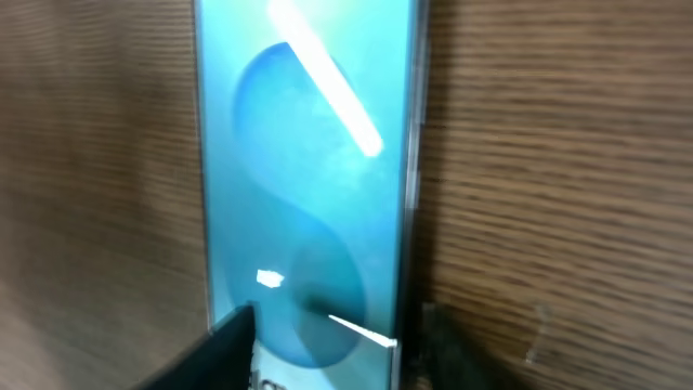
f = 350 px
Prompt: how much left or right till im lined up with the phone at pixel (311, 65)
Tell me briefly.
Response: Approximately 0.8 cm left.

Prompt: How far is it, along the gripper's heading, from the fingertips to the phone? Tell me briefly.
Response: 2.0 cm from the fingertips.

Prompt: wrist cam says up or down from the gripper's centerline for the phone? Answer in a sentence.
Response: The gripper should go up.

